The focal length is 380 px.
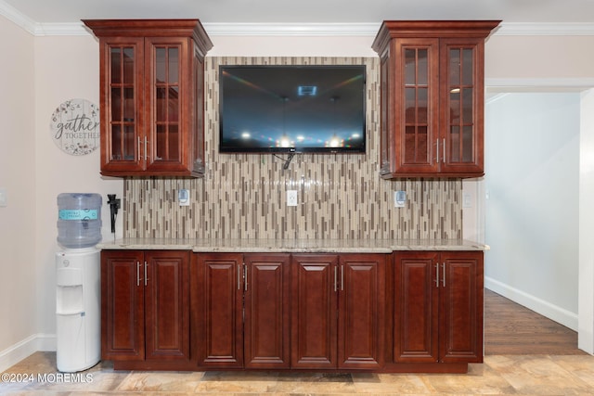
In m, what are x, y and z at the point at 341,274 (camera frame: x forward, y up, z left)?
(2.61, -0.53, -0.30)

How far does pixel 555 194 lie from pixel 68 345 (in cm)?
462

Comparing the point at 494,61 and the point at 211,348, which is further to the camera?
the point at 494,61

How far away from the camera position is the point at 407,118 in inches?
109

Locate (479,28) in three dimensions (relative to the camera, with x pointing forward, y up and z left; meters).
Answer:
(2.70, 1.21, -1.30)

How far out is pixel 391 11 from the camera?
288cm

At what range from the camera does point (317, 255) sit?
8.58 ft

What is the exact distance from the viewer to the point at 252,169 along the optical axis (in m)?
3.13

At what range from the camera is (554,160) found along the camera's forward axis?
3.96 meters

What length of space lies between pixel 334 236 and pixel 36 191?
2504 mm

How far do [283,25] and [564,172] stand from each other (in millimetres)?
3120

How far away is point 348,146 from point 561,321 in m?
2.84

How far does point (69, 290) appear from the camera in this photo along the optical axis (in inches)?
108

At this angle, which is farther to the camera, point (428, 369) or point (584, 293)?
point (584, 293)

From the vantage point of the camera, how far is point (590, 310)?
3150mm

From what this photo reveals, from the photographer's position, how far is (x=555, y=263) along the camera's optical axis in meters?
3.92

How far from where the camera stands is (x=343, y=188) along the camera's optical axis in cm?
313

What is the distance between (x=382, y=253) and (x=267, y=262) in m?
0.80

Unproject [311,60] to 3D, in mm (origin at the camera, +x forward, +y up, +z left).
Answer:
(3129, 1133, -119)

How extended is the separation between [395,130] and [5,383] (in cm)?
324
